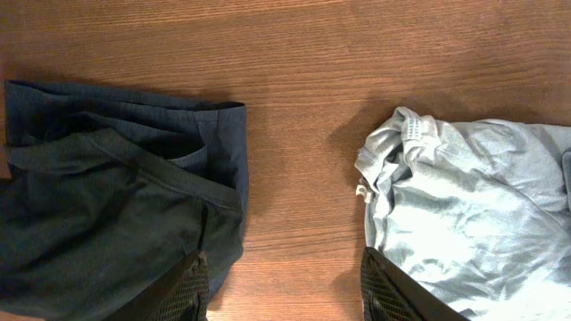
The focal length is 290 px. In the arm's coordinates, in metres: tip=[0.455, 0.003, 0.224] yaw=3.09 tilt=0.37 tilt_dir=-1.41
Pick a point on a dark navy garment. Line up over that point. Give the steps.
Dark navy garment: pixel (98, 205)
Spot straight below the gripper: (303, 172)
Gap right in the picture ≈ -0.192 m
Gap up in the picture ≈ -0.026 m
Picture right, in the arm's axes = (cos(yaw), sin(yaw)) = (cos(3.09), sin(3.09)) = (-0.999, 0.052)
Picture up, in the arm's axes = (-sin(yaw), cos(yaw)) = (-0.052, -0.999)
Move = gap right × picture right + gap up × picture up = -0.192 × (-0.999, 0.052) + (-0.026) × (-0.052, -0.999) = (0.193, 0.016) m
Target = tip + move = (0.455, 0.003) + (0.193, 0.016) = (0.648, 0.019) m
Length of the move = √(0.193² + 0.016²) = 0.194 m
Lined up before moving (within 0.02 m)? 0.194 ≥ 0.02, so no
